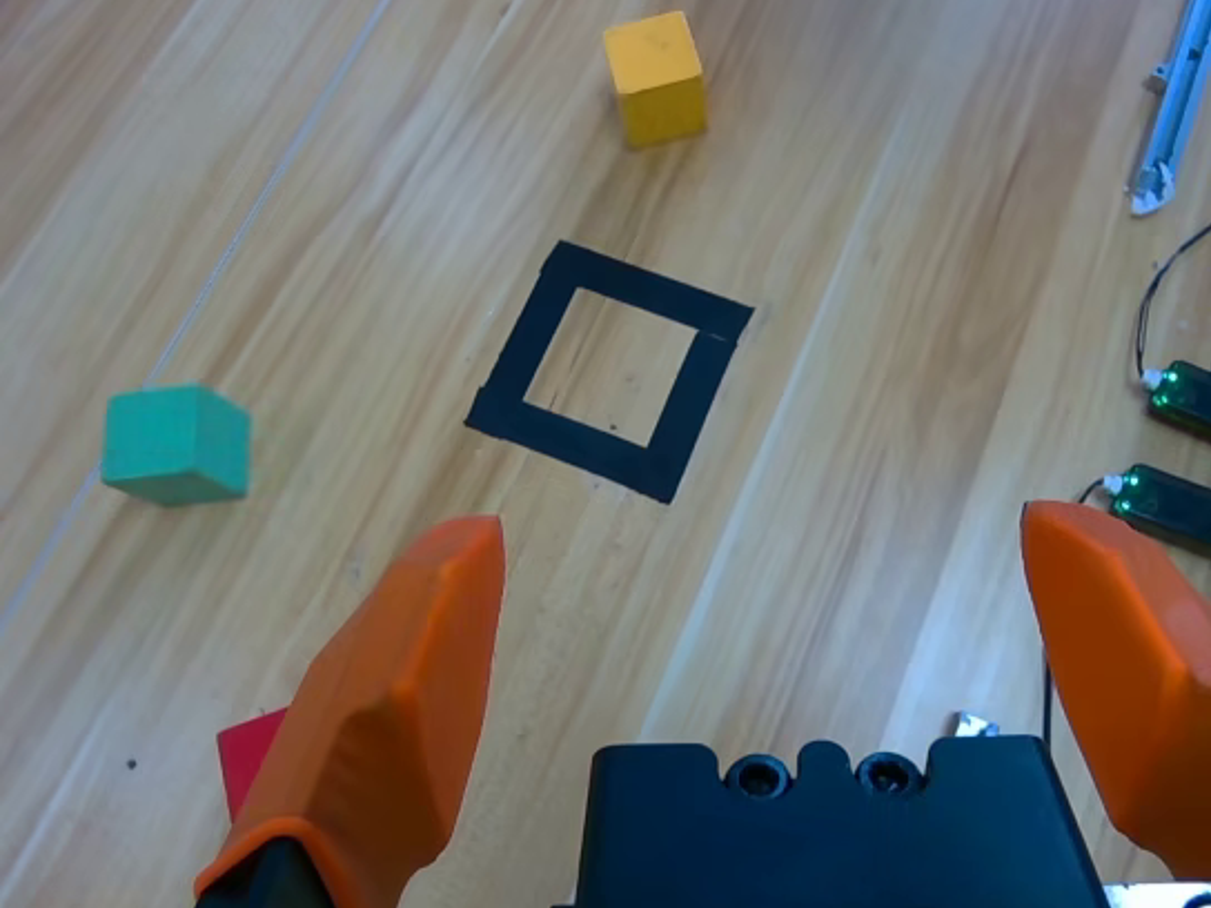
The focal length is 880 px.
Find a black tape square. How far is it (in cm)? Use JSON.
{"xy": [651, 472], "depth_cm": 38.8}
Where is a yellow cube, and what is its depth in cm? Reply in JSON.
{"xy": [655, 63], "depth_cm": 40.2}
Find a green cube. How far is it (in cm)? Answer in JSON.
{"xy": [174, 441], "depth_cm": 36.1}
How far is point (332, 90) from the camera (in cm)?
45.6
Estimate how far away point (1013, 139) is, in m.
0.424
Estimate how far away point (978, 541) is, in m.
0.371
